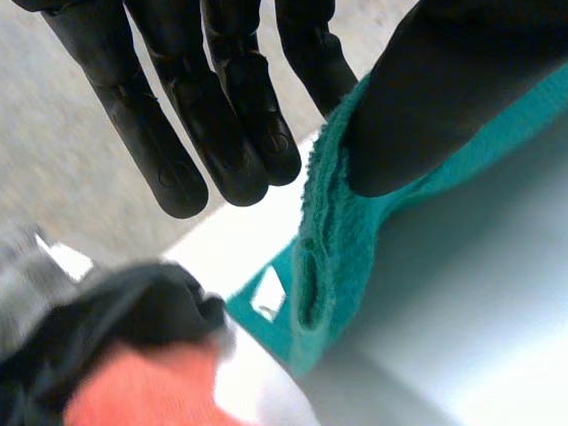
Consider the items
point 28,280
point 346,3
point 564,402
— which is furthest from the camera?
point 346,3

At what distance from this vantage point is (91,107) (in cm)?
62.8

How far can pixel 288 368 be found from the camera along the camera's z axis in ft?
1.022

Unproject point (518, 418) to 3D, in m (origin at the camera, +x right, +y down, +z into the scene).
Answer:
(0.121, 0.106, 0.202)

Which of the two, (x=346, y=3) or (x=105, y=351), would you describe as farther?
(x=346, y=3)

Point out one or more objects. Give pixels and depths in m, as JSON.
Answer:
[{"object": "orange cloth", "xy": [147, 401], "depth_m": 0.227}]

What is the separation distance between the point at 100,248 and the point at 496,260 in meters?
0.602

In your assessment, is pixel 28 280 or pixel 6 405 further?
pixel 28 280

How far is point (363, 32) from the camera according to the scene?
2.632 ft

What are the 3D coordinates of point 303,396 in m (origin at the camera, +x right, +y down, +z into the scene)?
(0.014, 0.129, 0.282)

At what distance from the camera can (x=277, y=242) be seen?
1.613ft

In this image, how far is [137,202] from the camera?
2.240 feet

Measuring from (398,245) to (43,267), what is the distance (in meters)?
0.316

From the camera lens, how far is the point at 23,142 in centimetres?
59.9

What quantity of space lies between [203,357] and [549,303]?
10.38 inches

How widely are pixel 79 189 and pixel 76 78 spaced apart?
0.172 metres

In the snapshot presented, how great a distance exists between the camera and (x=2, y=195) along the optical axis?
60.1 centimetres

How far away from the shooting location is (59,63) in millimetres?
600
